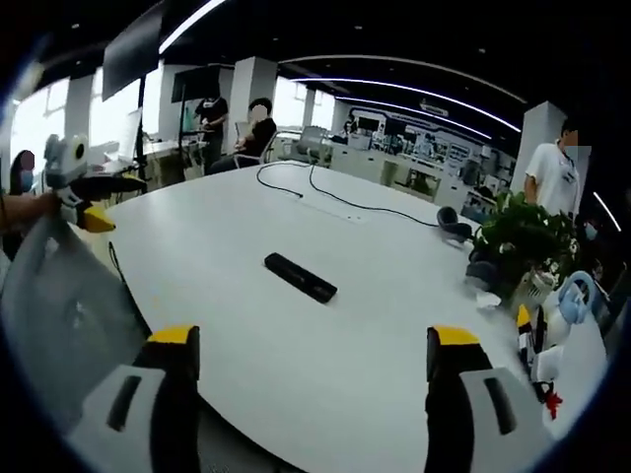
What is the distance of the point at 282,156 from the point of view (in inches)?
126.83

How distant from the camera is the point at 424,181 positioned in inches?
162.88

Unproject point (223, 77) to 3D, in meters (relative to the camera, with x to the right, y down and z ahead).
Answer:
(-2.216, -3.903, 3.608)

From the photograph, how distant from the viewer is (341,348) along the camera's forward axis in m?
0.27

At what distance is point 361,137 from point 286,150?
4.010 feet

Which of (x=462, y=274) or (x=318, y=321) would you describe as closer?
(x=318, y=321)

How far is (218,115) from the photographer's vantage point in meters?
2.17

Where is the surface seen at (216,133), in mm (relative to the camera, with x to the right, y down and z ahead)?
(-1266, -1343, 2249)

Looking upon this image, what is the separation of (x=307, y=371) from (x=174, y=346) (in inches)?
8.40

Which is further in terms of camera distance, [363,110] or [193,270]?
[363,110]

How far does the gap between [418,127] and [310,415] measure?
21.311ft

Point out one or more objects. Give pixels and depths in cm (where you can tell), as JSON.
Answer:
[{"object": "potted green plant", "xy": [517, 236]}, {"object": "black cable", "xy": [336, 197]}, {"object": "black remote control", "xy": [301, 278], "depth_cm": 36.4}, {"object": "big white table", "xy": [326, 365], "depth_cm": 24.0}]

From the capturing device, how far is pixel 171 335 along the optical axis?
0.235ft

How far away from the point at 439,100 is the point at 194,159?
566.0 centimetres

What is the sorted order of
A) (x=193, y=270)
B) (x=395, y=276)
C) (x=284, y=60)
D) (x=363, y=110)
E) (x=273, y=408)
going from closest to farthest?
(x=273, y=408)
(x=193, y=270)
(x=395, y=276)
(x=284, y=60)
(x=363, y=110)

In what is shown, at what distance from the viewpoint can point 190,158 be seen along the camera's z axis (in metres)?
2.05

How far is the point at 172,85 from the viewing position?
2.81 meters

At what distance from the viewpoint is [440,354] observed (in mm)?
71
